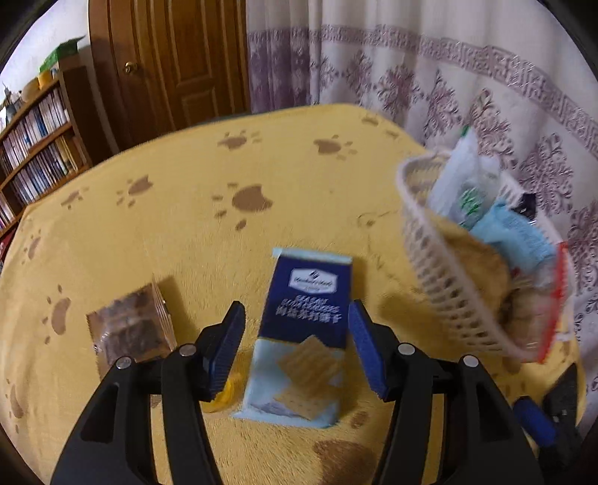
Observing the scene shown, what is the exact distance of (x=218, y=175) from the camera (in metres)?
0.253

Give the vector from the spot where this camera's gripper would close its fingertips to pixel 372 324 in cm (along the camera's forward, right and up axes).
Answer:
(-3.7, 3.3, 0.0)

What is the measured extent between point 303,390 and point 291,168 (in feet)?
0.749

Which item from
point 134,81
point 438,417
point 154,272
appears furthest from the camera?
point 134,81

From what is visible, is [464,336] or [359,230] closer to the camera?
[464,336]

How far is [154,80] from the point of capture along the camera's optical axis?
74.3cm

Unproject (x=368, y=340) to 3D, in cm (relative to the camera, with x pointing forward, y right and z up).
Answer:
(8.6, 3.0, -3.9)

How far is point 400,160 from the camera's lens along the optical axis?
27.8cm

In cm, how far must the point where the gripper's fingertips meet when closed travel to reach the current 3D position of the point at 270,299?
2.0

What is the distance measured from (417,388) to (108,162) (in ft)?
1.635

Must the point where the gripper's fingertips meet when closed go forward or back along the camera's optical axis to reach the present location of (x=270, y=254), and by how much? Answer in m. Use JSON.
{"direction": "forward", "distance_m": 0.053}

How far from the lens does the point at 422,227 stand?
0.112 meters

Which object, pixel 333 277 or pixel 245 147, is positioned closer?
pixel 333 277

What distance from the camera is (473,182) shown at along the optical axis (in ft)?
0.472

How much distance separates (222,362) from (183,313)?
92 mm

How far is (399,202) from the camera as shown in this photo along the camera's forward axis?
0.223m

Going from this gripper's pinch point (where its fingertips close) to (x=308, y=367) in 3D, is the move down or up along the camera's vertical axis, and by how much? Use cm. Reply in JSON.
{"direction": "down", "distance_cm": 3.3}

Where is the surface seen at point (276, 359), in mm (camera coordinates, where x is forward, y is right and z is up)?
(119, -12, -64)

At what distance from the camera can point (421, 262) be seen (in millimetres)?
135

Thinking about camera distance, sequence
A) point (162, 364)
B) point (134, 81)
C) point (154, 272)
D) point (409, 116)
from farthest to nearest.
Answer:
1. point (134, 81)
2. point (409, 116)
3. point (154, 272)
4. point (162, 364)

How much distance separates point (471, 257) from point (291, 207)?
16.1 centimetres

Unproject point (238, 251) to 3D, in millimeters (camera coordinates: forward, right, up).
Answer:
(186, -48, -5)

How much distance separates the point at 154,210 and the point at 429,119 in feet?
1.583

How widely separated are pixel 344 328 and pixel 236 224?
0.131 m

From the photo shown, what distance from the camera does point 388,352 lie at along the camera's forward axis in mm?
75

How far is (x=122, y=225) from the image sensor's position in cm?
20.5

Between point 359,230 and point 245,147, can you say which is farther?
point 245,147
